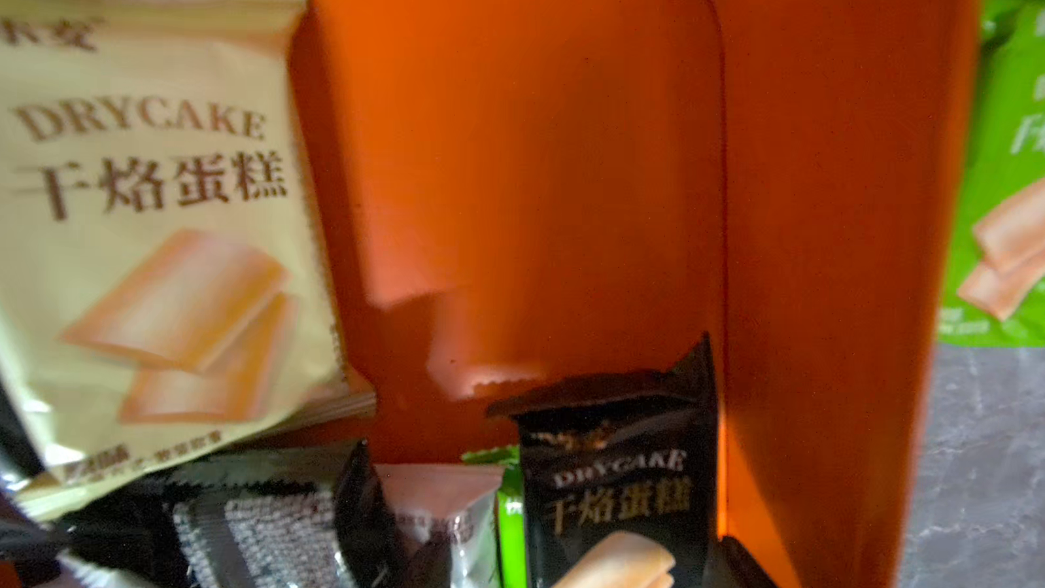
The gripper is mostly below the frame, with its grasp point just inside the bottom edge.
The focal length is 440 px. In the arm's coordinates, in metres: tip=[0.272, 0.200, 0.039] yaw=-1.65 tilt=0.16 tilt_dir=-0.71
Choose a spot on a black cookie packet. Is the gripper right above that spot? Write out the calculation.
Black cookie packet: pixel (613, 511)
Spot straight below the gripper: (576, 563)
Error right in the image: about 0.008 m
Error up in the image: about 0.011 m
Image right, in the arm's axes = (cos(yaw), sin(yaw)) = (cos(-1.65), sin(-1.65)) = (-0.079, -0.997)
Image up, in the arm's axes = (-sin(yaw), cos(yaw)) = (0.997, -0.079)
Move = error right * image right + error up * image up = 0.008 * (-0.079, -0.997) + 0.011 * (0.997, -0.079) = (0.010, -0.009) m
Goal = tip + move = (0.272, 0.200) + (0.010, -0.009) = (0.282, 0.191) m
Distance to move = sqrt(0.010^2 + (-0.009)^2) = 0.013 m
Lined up (within 0.02 m)? 0.013 < 0.02, so yes
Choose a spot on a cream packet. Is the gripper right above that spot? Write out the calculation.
Cream packet: pixel (138, 204)
Spot straight below the gripper: (576, 563)
Error right in the image: about -0.068 m
Error up in the image: about 0.071 m
Image right, in the arm's axes = (cos(yaw), sin(yaw)) = (cos(-1.65), sin(-1.65)) = (-0.079, -0.997)
Image up, in the arm's axes = (-sin(yaw), cos(yaw)) = (0.997, -0.079)
Move = error right * image right + error up * image up = -0.068 * (-0.079, -0.997) + 0.071 * (0.997, -0.079) = (0.076, 0.062) m
Goal = tip + move = (0.272, 0.200) + (0.076, 0.062) = (0.348, 0.262) m
Distance to move = sqrt(0.076^2 + 0.062^2) = 0.098 m
Lined up (within 0.02 m)? 0.098 >= 0.02, so no
